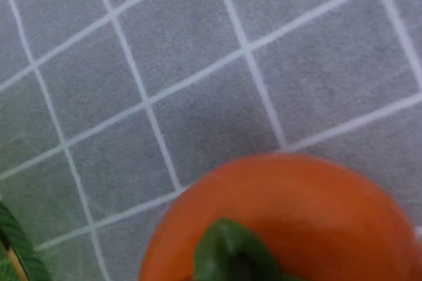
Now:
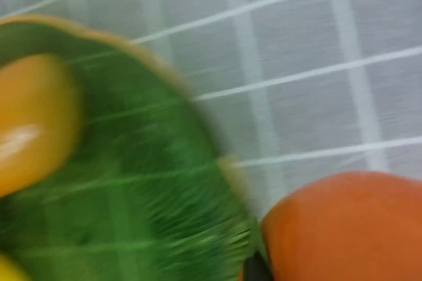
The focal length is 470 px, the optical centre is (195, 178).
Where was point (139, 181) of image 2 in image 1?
out of view
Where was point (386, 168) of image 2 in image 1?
hidden
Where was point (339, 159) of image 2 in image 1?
[158, 214]
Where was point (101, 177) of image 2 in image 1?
out of view
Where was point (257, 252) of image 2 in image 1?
on the gripper
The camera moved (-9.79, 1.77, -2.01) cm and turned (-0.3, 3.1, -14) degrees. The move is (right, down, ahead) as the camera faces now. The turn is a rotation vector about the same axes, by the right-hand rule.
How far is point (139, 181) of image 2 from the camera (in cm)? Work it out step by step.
Same point in image 1: out of view, so can't triangulate
Depth by eye: about 26.2 cm
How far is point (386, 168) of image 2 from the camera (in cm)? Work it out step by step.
Same point in image 1: hidden, so can't triangulate
Depth by eye: about 21.3 cm
